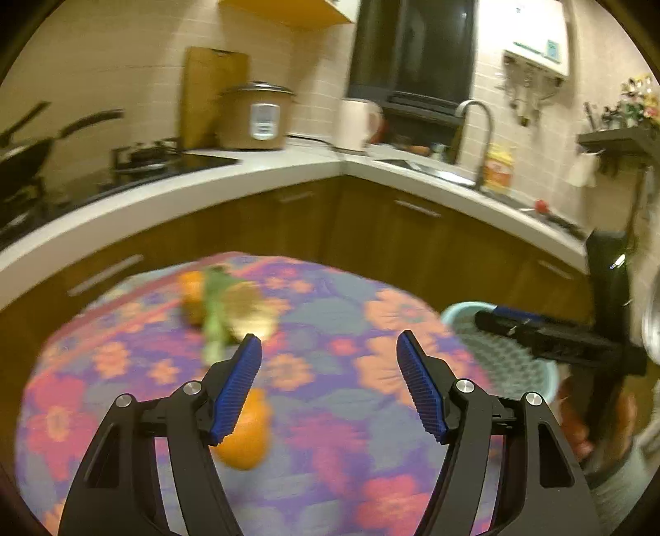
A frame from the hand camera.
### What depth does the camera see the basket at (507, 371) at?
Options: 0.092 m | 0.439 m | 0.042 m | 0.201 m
0.439 m

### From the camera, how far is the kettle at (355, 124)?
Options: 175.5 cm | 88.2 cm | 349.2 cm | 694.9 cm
88.2 cm

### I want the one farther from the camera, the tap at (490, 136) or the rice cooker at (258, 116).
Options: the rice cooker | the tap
the tap

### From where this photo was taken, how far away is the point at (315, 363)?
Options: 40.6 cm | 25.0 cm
25.0 cm

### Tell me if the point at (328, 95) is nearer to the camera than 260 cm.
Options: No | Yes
Yes

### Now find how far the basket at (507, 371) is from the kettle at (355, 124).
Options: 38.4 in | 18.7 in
38.4 in

